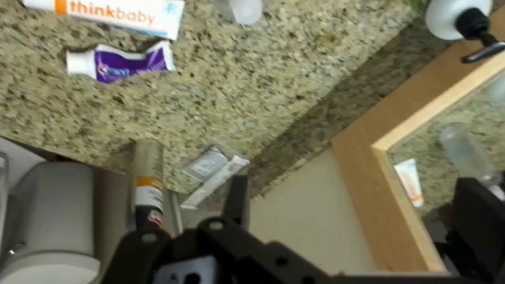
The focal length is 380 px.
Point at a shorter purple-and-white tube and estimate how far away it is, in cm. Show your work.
Pixel: (125, 63)
Endpoints: (66, 69), (172, 53)
Size in the image = √((172 − 66)² + (69 − 53)²) = 107 px
Actual size ≈ 12.8 cm
Depth = focal length × actual size ÷ size in the image = 380 × 12.8 ÷ 107 = 45.5 cm
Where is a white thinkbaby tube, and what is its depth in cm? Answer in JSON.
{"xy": [104, 7], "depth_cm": 41.6}
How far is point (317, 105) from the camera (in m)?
0.622
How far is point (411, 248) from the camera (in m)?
0.424
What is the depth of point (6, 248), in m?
1.051
